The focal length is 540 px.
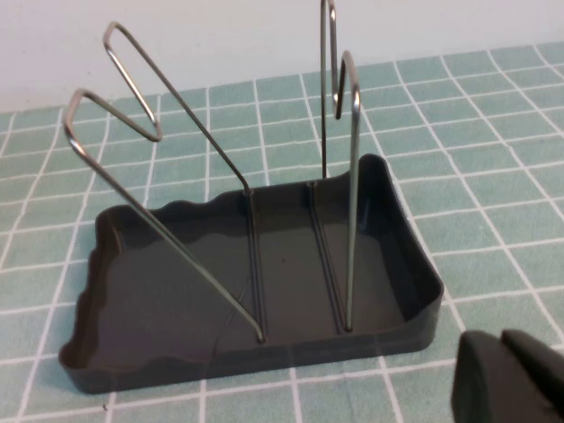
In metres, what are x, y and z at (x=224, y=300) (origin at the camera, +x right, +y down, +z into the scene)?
(-0.037, 0.056, 0.343)

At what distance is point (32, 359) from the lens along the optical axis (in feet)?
1.033

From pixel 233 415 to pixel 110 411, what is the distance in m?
0.065

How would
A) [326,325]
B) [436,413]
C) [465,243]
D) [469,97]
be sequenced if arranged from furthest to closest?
[469,97], [465,243], [326,325], [436,413]

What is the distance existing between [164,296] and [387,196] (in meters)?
0.166

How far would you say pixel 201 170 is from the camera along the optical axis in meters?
0.461

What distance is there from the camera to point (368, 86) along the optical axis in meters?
0.554

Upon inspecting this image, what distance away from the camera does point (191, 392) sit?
0.959ft

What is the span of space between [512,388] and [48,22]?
1.779 feet

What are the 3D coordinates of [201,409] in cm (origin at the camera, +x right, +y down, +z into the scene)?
(-4.2, 10.4, 28.5)

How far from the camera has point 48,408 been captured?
0.290 m

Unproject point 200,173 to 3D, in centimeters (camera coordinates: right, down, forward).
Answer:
(-6.8, -3.2, 45.7)

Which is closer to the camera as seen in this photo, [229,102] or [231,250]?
[231,250]

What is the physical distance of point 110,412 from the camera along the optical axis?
0.286m

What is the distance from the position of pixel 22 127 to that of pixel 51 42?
0.284 feet

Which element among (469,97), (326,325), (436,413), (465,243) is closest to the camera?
(436,413)

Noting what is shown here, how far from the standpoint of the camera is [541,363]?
0.098m

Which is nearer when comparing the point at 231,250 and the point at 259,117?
the point at 231,250

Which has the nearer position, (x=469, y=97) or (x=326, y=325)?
(x=326, y=325)

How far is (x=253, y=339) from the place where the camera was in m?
0.319

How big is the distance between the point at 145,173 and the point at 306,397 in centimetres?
25.2

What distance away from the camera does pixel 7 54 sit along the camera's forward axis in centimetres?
53.5

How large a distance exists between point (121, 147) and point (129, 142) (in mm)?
10
